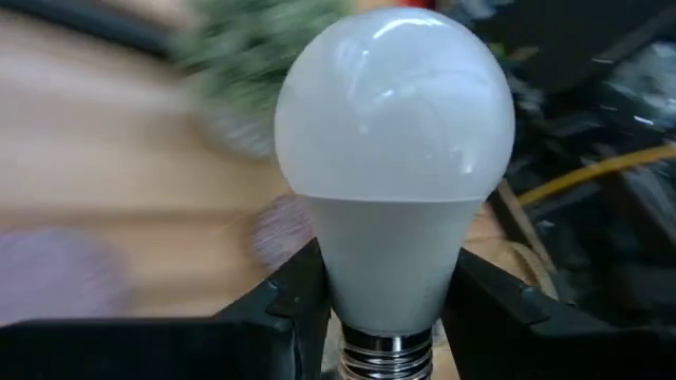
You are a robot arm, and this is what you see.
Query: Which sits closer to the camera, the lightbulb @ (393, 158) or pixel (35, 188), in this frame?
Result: The lightbulb @ (393, 158) is closest.
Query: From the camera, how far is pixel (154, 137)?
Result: Pixel (154, 137) sits about 25.3 centimetres away.
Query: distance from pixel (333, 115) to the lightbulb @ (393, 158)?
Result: roughly 1.3 centimetres
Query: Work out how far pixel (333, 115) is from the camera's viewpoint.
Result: Depth: 6.1 centimetres.
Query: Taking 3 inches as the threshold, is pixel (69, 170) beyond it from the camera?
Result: Yes
